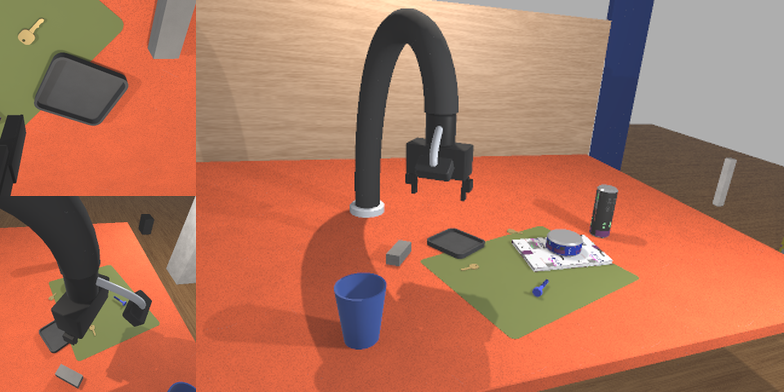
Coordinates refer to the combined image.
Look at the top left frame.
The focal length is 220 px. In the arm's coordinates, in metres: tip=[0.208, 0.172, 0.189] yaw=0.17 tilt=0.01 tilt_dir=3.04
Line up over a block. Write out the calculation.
Block: pixel (170, 24)
Spot straight below the gripper: (91, 13)
Gap right in the image ≈ 0.083 m
Gap up in the image ≈ -0.002 m
Image right, in the arm's axes = (cos(yaw), sin(yaw)) = (cos(0.17), sin(0.17)) = (0.986, 0.169)
Image up, in the arm's axes = (-sin(yaw), cos(yaw)) = (-0.169, 0.986)
Move = gap right * image right + gap up * image up = 0.083 * (0.986, 0.169) + (-0.002) * (-0.169, 0.986) = (0.082, 0.012) m
New position = tip + move = (0.208, 0.172) + (0.082, 0.012) = (0.290, 0.184) m
Distance to move = sqrt(0.082^2 + 0.012^2) = 0.083 m
Lined up to begin with (within 0.02 m)? 0.083 >= 0.02, so no
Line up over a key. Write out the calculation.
Key: pixel (29, 33)
Spot straight below the gripper: (91, 13)
Gap right in the image ≈ -0.073 m
Gap up in the image ≈ -0.026 m
Image right, in the arm's axes = (cos(yaw), sin(yaw)) = (cos(0.17), sin(0.17)) = (0.986, 0.169)
Image up, in the arm's axes = (-sin(yaw), cos(yaw)) = (-0.169, 0.986)
Move = gap right * image right + gap up * image up = -0.073 * (0.986, 0.169) + (-0.026) * (-0.169, 0.986) = (-0.068, -0.038) m
New position = tip + move = (0.208, 0.172) + (-0.068, -0.038) = (0.140, 0.134) m
Distance to move = sqrt((-0.068)^2 + (-0.038)^2) = 0.078 m
Lined up to begin with (within 0.02 m)? 0.078 >= 0.02, so no
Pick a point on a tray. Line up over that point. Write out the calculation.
Tray: pixel (79, 90)
Spot straight below the gripper: (91, 13)
Gap right in the image ≈ -0.009 m
Gap up in the image ≈ -0.114 m
Image right, in the arm's axes = (cos(yaw), sin(yaw)) = (cos(0.17), sin(0.17)) = (0.986, 0.169)
Image up, in the arm's axes = (-sin(yaw), cos(yaw)) = (-0.169, 0.986)
Move = gap right * image right + gap up * image up = -0.009 * (0.986, 0.169) + (-0.114) * (-0.169, 0.986) = (0.010, -0.114) m
New position = tip + move = (0.208, 0.172) + (0.010, -0.114) = (0.218, 0.058) m
Distance to move = sqrt(0.010^2 + (-0.114)^2) = 0.114 m
Lined up to begin with (within 0.02 m)? 0.114 >= 0.02, so no
